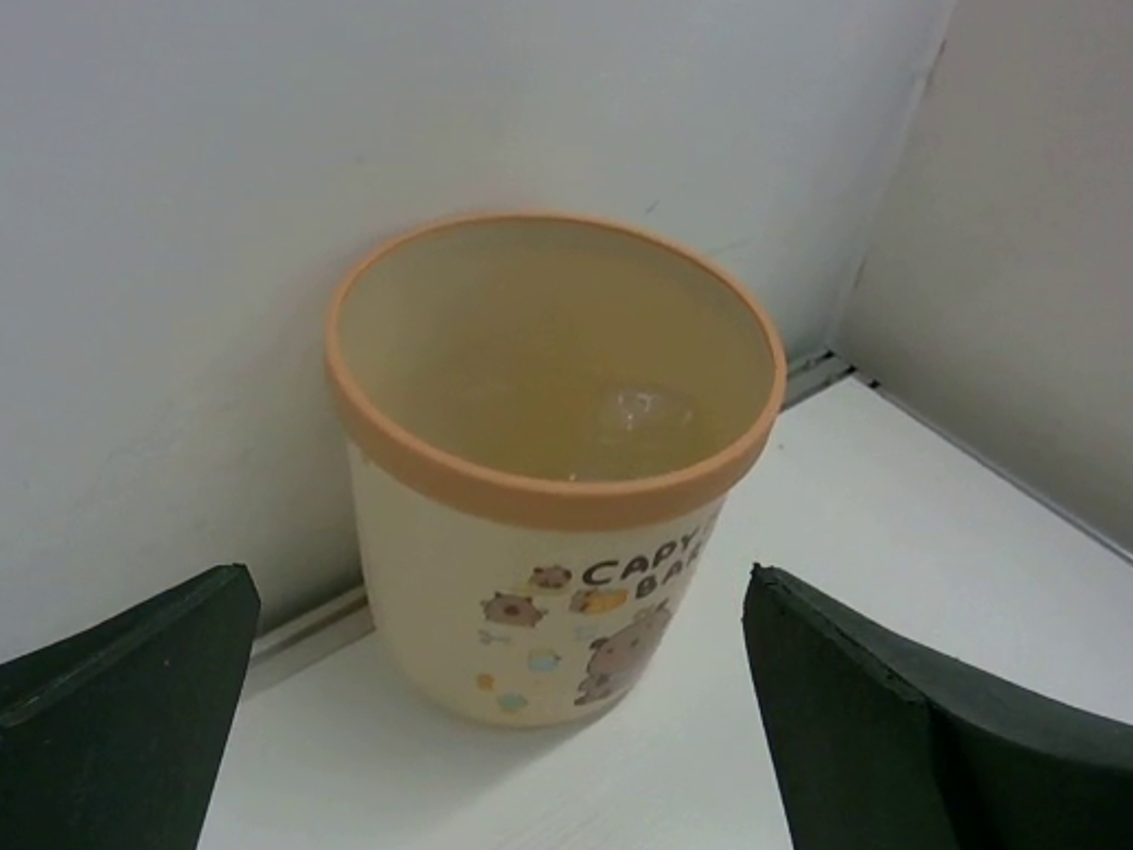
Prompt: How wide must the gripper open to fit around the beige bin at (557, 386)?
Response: 8.4 inches.

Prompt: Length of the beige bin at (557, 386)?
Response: 11.9 inches.

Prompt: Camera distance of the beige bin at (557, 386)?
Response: 23.4 inches.

